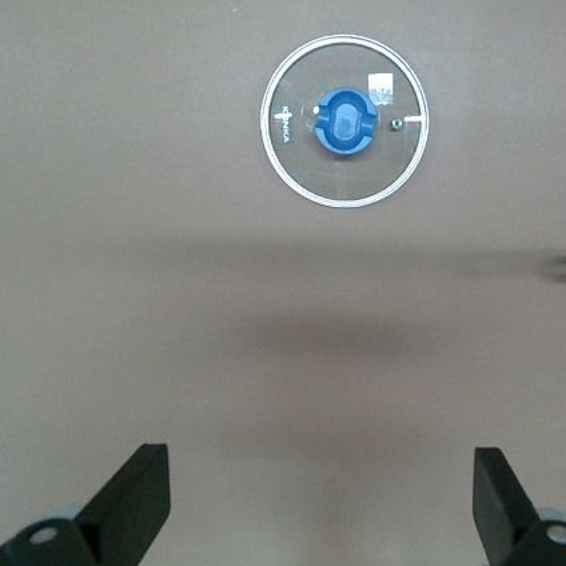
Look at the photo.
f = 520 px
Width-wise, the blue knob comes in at 54mm.
